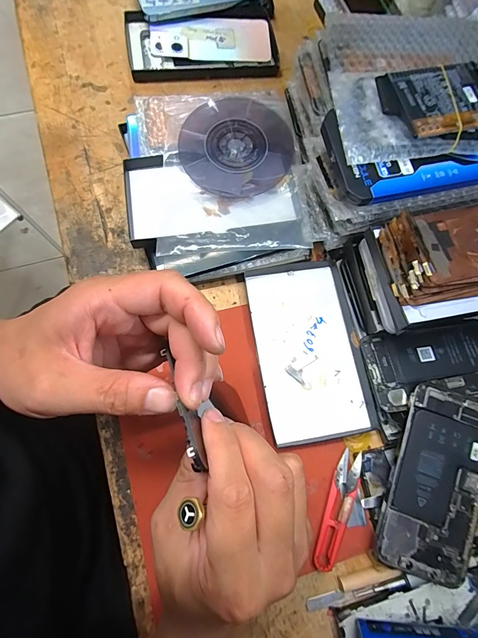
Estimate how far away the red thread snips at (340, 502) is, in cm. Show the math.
Endpoints: (359, 452), (324, 572)
True size ≈ 11.4 cm
Size in the image = √((359 - 324)² + (572 - 452)²) = 125 px
Focal length ≈ 340 px
Depth = focal length × true size / size in the image = 340 × 11.4 / 125 = 31.0 cm
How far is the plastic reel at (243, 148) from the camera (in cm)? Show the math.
Endpoints: (177, 149), (295, 149)
True size ≈ 12.9 cm
Size in the image = 295 - 177 = 118 px
Depth = focal length × true size / size in the image = 340 × 12.9 / 118 = 37.2 cm
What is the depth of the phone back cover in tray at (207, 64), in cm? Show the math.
Endpoints: (126, 47), (276, 41)
True size ≈ 19.8 cm
Size in the image = √((276 - 126)² + (47 - 41)²) = 150 px
Depth = focal length × true size / size in the image = 340 × 19.8 / 150 = 44.9 cm
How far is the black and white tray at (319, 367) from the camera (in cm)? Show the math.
Endpoints: (291, 265), (325, 441)
True size ≈ 18.5 cm
Size in the image = √((325 - 291)² + (441 - 265)²) = 179 px
Depth = focal length × true size / size in the image = 340 × 18.5 / 179 = 35.1 cm
